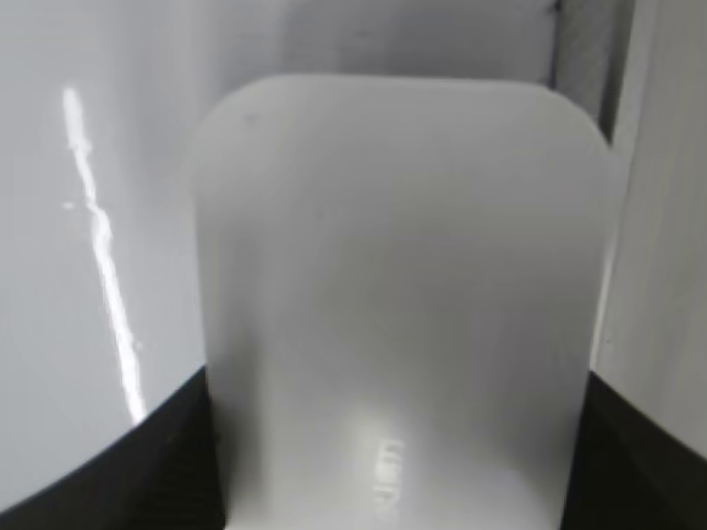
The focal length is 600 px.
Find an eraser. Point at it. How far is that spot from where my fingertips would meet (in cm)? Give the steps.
Where the fingertips would meet: pixel (388, 397), depth ≈ 12.1 cm
Eraser: pixel (399, 268), depth ≈ 9.2 cm
Forward = object depth - fingertip depth = 9.2 - 12.1 = -2.9 cm
Right of the fingertips ≈ 0.2 cm
Down from the fingertips ≈ -2.6 cm
Distance = √(forward² + right² + down²) = √((-2.9)² + 0.2² + (-2.6)²) = 3.9 cm
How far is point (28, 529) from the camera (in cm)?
6.7
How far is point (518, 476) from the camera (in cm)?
10.3
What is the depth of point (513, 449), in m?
0.102
